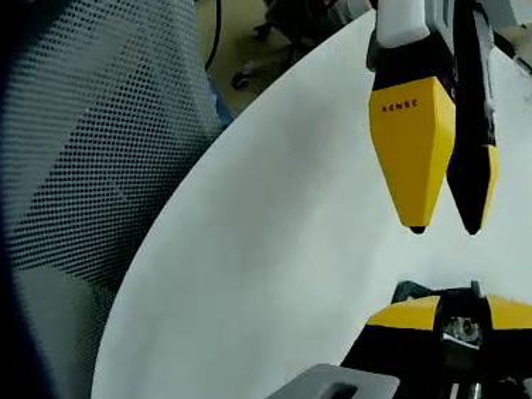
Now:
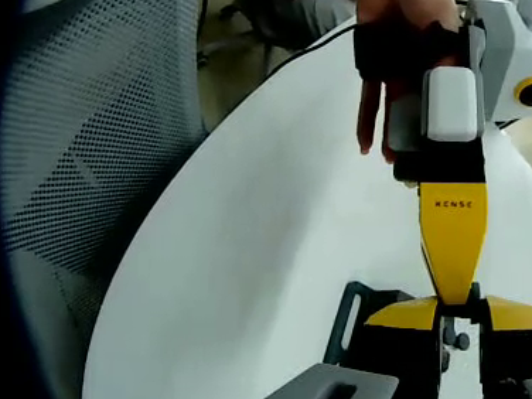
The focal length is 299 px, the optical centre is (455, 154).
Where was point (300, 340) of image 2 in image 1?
[337, 356]
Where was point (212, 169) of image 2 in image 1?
[229, 162]
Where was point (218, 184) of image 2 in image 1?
[236, 179]
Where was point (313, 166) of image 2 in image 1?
[350, 152]
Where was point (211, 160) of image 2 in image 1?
[228, 153]
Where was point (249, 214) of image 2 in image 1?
[273, 210]
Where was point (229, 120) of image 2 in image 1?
[249, 111]
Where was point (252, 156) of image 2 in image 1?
[276, 145]
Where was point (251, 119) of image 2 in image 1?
[274, 107]
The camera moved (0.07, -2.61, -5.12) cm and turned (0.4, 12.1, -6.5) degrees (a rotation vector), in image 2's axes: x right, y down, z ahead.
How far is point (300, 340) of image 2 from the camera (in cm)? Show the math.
Same point in image 1: (337, 356)
Lens distortion: too large to triangulate
Depth by eye ~ 18.7 cm
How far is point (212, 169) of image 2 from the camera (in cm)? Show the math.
Same point in image 1: (229, 162)
Lens distortion: too large to triangulate
Depth by eye ~ 19.0 cm
